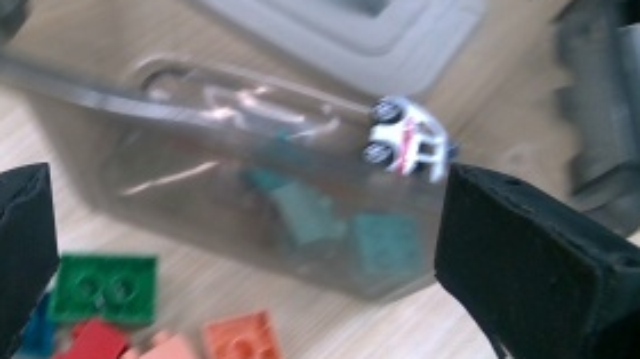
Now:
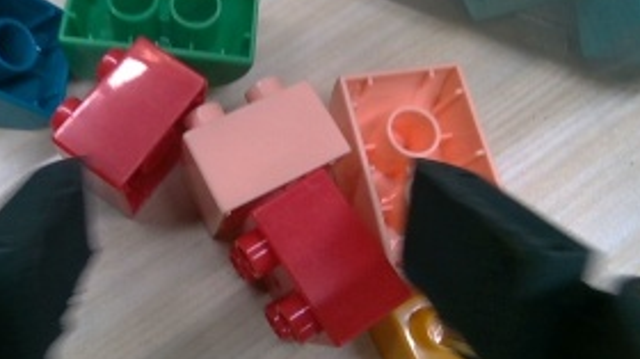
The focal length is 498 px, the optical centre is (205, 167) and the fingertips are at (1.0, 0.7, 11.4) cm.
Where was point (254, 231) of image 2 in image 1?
out of view
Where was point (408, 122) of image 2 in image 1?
[241, 345]
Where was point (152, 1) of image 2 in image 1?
[98, 287]
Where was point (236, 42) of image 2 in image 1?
[146, 306]
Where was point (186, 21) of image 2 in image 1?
[118, 298]
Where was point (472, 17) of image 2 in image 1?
[286, 267]
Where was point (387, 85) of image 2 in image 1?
[231, 323]
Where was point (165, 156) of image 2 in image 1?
out of view
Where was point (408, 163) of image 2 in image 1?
out of view
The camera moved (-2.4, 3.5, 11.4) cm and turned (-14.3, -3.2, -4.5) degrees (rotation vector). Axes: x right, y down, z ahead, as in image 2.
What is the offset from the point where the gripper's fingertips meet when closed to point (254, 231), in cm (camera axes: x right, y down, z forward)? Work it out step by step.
In image 1: out of view, so can't triangulate
Depth by eye ≈ 10.5 cm
Right of the camera = (x - centre x) * depth / focal length = (254 - 205) * 10.5 / 498 = 1.0 cm
Down from the camera = (y - centre y) * depth / focal length = (231 - 167) * 10.5 / 498 = 1.3 cm
Offset = (right, down, depth) - fingertips = (1.0, 1.3, 10.5) - (1.0, 0.7, 11.4) = (0.0, 0.6, -0.9) cm
If I closed now, would that point be between the fingertips? yes
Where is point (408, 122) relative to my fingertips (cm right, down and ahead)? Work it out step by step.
In image 1: (241, 345)
Lens distortion: small
With the camera's turn undone = (241, 345) rotated by (14.3, 3.2, 4.5) degrees = (258, 218)
Disparity in x = 258 - 408 = -150 px
Pixels from centre = 258 - 205 = 53 px
Depth = (focal length * move right - pixels from centre * move ahead) / disparity = (498 * (-2.4) - 53 * 11.4) / (-150) = (-1195.2 - 604.2) / (-150) = -1799.4 / (-150) = 12.0 cm
Right of the camera = (x - centre x) * depth / focal length = (408 - 205) * 12.0 / 498 = 4.9 cm
Down from the camera = (y - centre y) * depth / focal length = (122 - 167) * 12.0 / 498 = -1.1 cm
Offset = (right, down, depth) - fingertips = (4.9, -1.1, 12.0) - (1.0, 0.7, 11.4) = (3.9, -1.8, 0.6) cm
If I closed now, would that point be between the fingertips? maybe
